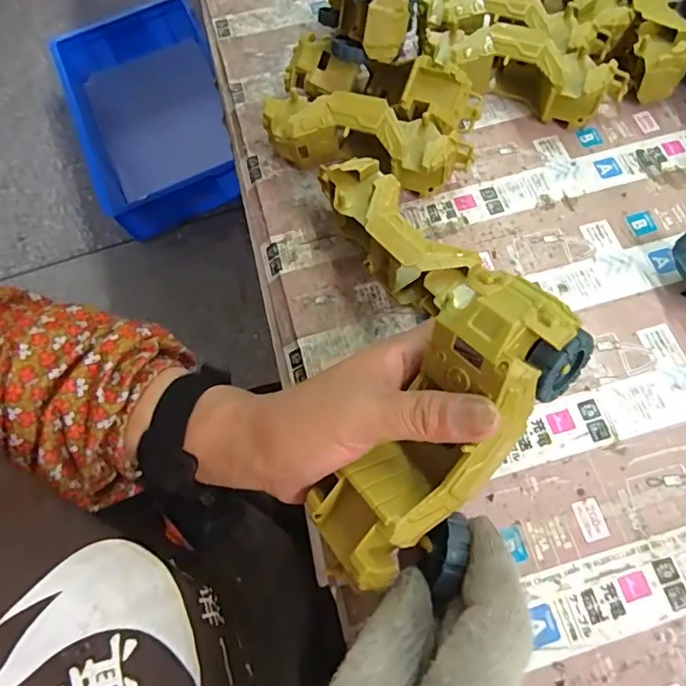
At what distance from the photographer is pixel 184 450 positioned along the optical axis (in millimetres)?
278

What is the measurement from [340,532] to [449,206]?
27.6 cm

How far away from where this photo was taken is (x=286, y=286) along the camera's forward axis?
16.28 inches

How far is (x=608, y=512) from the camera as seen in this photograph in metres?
0.332

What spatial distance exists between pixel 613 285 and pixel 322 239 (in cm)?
23.3

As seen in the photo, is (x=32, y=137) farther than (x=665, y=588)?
Yes

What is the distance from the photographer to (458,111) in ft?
1.354

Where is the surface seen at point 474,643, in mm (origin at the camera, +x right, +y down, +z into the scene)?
(53, 118, 215)

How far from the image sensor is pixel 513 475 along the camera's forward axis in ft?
1.132

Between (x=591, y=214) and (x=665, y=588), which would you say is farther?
(x=591, y=214)

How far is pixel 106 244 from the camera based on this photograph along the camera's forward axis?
4.528 feet

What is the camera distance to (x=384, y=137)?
389 mm

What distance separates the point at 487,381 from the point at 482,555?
0.084 metres

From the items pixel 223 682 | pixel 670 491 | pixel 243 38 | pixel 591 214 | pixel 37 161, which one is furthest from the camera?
pixel 37 161

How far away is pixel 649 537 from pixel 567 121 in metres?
0.334

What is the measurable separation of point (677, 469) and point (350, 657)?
24.3cm

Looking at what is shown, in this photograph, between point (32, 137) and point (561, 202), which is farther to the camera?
point (32, 137)

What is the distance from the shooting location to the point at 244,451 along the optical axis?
10.28 inches

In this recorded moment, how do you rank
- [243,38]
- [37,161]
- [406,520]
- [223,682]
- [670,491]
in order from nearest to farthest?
[406,520] < [223,682] < [670,491] < [243,38] < [37,161]

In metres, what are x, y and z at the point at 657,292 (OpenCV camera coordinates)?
(0.240, -0.039, 0.377)

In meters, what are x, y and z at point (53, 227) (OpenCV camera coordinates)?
(-0.765, -0.315, 1.380)

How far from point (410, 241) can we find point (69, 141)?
1.527 m

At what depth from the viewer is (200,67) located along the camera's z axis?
56.31 inches
